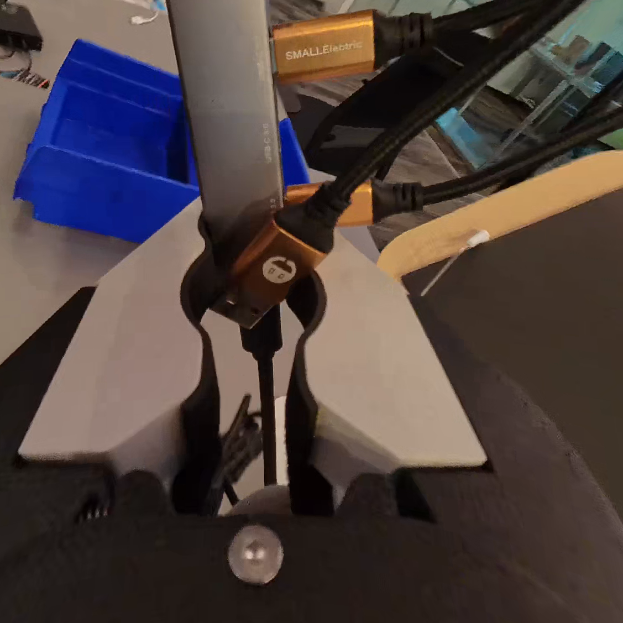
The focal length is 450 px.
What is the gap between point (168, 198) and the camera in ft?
1.294

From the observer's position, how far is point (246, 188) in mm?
102

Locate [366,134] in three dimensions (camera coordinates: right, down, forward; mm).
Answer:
(168, -580, 1394)

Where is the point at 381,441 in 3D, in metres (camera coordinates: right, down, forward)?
(0.009, 0.018, 0.071)

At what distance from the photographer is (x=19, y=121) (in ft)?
1.486

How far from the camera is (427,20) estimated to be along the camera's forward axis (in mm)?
86

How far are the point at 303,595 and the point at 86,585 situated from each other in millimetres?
23

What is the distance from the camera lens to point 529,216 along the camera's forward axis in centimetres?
34.5

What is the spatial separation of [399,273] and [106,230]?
0.290m

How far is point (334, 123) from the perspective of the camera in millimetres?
1192

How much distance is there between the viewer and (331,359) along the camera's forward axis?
0.081 meters

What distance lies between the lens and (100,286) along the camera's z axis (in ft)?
0.292

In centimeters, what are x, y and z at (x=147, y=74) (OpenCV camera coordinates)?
(-20.0, -29.1, 48.5)

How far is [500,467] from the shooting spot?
70mm
